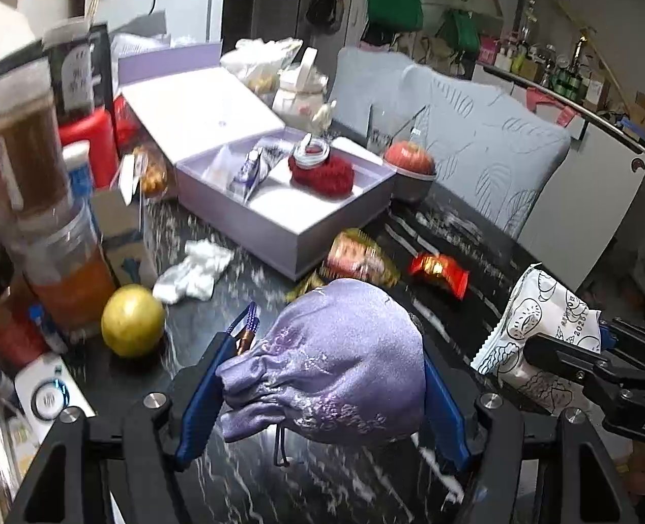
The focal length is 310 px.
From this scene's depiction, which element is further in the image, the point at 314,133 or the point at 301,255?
the point at 314,133

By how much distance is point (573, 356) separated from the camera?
0.12 metres

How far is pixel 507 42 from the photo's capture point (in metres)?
1.36

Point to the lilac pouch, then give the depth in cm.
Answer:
(336, 365), 8.5 cm

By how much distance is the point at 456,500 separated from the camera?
0.17 meters

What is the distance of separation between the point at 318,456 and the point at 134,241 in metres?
0.24

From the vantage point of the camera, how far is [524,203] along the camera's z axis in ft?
1.81

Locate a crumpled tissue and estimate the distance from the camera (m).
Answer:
[193,270], 0.291 m

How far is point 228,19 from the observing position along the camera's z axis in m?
2.77

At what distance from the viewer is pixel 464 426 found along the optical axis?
0.07m

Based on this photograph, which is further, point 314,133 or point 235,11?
point 235,11

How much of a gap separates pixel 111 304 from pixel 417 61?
266.6 cm

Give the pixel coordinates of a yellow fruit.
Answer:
[133,327]

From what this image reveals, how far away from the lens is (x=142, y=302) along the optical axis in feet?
0.71

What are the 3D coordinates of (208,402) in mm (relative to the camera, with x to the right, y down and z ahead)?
(-33, 42, 82)

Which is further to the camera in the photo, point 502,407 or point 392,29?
point 392,29

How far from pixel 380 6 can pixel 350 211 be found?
1.96 meters

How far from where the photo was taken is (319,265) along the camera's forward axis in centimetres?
34.6

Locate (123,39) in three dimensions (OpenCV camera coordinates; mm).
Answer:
(-420, -467, 432)

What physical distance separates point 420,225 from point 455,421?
39.1 cm
